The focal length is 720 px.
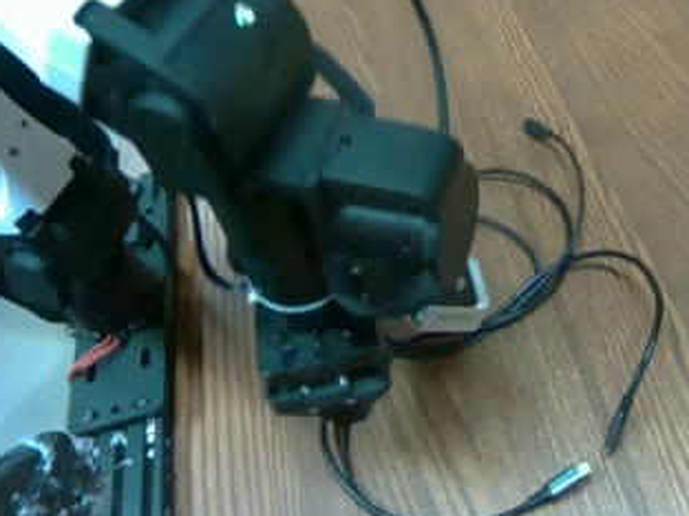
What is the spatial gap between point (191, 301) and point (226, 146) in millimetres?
342

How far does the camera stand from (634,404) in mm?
458

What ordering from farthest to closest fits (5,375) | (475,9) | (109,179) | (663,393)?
(5,375)
(475,9)
(109,179)
(663,393)

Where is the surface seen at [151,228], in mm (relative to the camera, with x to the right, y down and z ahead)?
(-154, -25, 616)

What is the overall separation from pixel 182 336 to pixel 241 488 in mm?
141

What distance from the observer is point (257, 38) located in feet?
0.931

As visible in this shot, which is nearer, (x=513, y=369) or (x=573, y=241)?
(x=513, y=369)

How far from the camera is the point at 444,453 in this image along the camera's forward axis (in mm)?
477

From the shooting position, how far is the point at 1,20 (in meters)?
0.281

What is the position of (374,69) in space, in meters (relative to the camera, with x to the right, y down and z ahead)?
(0.032, -0.195, 0.733)

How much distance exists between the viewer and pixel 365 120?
31.2 cm

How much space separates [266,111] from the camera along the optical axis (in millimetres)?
295

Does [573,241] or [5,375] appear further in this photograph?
[5,375]

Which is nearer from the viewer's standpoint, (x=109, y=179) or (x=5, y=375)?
(x=109, y=179)

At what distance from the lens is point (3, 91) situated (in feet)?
1.487

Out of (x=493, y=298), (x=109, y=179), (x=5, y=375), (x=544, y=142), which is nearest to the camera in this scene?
(x=109, y=179)

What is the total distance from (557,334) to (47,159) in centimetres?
35.2

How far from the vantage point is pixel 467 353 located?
51.5 centimetres

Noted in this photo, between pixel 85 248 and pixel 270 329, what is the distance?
156 mm

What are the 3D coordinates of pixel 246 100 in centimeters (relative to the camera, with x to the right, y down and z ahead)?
(-3.7, -6.2, 28.4)

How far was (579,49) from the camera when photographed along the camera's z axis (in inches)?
26.56

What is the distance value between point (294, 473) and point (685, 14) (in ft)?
1.857

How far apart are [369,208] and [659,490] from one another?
272 millimetres
